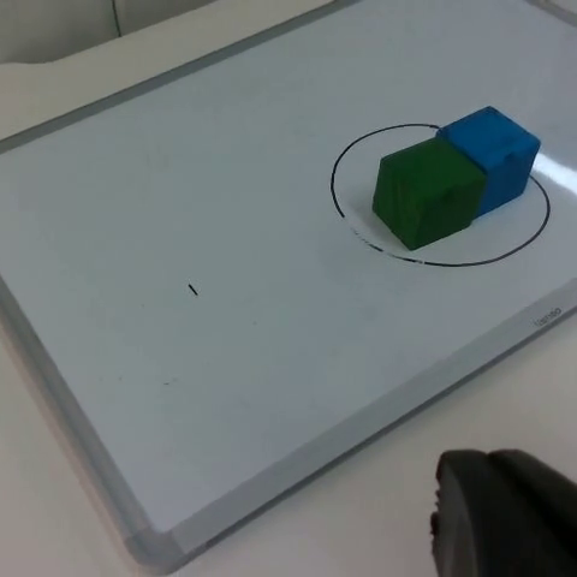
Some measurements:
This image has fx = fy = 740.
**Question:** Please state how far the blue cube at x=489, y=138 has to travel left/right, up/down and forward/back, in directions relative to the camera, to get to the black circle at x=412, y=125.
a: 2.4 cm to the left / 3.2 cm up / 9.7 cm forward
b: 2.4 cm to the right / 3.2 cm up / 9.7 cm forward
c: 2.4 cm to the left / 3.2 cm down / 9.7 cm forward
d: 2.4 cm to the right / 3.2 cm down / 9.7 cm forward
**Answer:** a

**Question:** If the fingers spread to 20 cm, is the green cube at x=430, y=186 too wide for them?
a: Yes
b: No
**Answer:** b

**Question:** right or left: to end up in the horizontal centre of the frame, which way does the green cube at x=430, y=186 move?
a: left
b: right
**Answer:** a

